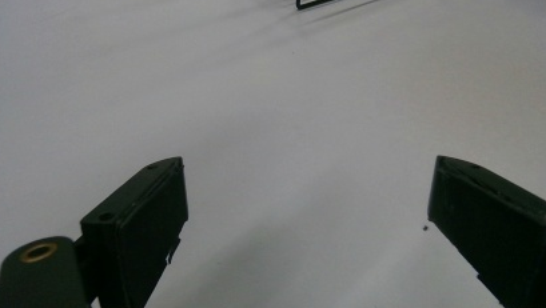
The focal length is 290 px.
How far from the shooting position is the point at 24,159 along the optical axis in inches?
6.18

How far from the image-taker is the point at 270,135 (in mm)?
179

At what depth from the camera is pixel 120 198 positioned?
69 mm

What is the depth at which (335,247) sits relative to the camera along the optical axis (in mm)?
136

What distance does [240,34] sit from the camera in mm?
252

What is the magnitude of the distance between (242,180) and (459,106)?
16.8 centimetres

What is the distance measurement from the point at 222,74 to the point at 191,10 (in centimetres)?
10.6

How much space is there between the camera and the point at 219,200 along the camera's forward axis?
5.83 inches

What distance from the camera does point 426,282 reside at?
0.13 metres

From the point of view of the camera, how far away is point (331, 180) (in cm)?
16.0

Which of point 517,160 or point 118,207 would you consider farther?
point 517,160

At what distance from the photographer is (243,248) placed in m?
0.13

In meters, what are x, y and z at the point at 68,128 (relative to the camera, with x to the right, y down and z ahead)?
(-0.122, -0.015, 0.172)

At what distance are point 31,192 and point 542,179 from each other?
0.28 metres

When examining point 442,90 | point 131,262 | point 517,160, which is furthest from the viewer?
point 442,90

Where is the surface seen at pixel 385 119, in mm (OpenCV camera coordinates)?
(75, -23, 193)

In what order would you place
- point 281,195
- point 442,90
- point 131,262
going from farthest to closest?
point 442,90
point 281,195
point 131,262

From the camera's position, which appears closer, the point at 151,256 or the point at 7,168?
the point at 151,256

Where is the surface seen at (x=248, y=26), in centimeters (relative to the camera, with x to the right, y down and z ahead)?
(-2.2, -11.7, 26.2)

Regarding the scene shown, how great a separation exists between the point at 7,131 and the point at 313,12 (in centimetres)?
26.1

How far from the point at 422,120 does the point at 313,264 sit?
0.420 ft

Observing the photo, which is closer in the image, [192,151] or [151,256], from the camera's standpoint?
[151,256]

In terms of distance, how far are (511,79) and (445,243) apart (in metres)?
0.18
